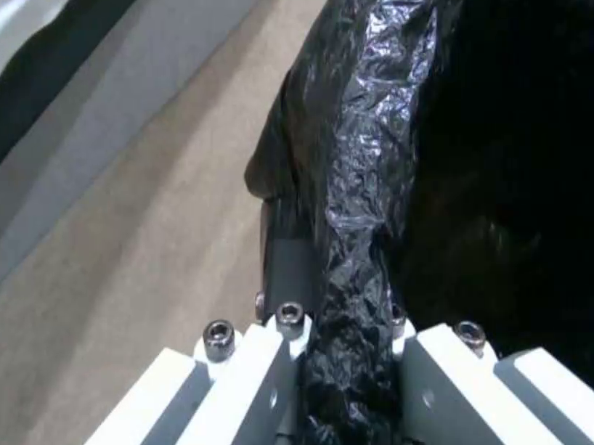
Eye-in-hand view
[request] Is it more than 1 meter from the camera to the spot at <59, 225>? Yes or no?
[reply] No
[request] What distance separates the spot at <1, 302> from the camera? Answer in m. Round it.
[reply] 0.46 meters
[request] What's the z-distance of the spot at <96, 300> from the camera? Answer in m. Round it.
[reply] 0.47 meters
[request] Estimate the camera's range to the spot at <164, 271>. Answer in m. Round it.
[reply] 0.49 meters
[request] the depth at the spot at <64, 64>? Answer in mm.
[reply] 354 millimeters
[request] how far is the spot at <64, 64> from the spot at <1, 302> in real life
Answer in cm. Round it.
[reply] 27 centimeters
